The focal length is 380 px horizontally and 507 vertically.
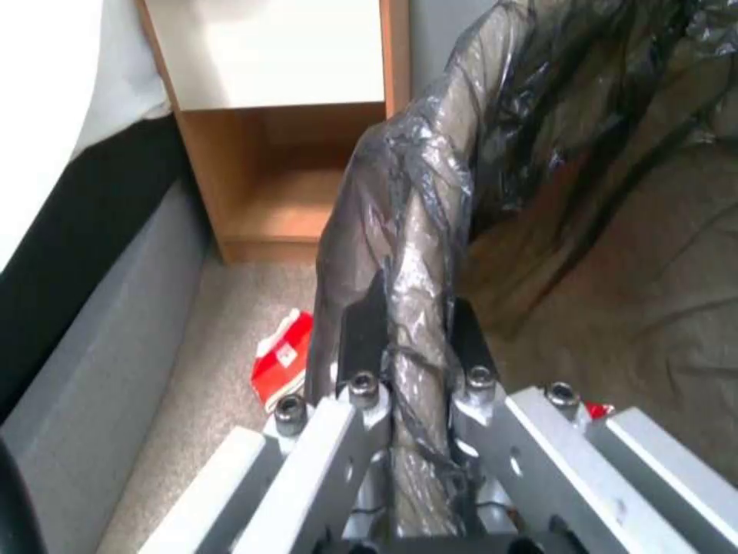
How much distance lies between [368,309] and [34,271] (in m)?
0.52

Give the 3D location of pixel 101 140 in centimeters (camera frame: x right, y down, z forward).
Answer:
(-38.9, -15.2, 54.1)

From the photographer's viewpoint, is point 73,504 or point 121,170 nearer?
point 73,504

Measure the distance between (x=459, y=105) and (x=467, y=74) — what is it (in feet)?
0.04

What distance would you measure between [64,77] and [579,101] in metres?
0.39

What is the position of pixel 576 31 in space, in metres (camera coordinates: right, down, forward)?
(0.089, -0.079, 0.157)

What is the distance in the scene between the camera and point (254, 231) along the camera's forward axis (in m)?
0.81

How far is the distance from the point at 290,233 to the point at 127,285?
0.31 m

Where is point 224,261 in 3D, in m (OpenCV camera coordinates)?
(-0.325, -0.029, 0.847)

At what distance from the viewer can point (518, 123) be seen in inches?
6.47

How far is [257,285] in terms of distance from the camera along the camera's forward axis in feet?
2.63

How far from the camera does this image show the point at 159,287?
674 mm

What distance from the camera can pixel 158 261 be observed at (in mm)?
673

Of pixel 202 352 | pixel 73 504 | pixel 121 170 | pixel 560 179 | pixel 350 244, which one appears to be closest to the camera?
pixel 350 244

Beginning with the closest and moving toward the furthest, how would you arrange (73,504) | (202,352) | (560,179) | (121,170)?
1. (560,179)
2. (73,504)
3. (121,170)
4. (202,352)

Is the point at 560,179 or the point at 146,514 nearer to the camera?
the point at 560,179

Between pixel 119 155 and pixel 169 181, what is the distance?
12.9 cm

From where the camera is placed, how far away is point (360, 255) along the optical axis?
0.510 ft

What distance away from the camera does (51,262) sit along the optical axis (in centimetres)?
47.4

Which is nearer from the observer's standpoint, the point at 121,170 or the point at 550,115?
the point at 550,115

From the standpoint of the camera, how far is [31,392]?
17.76 inches

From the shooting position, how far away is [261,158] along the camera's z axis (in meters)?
0.95

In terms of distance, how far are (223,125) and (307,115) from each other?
23.4 centimetres
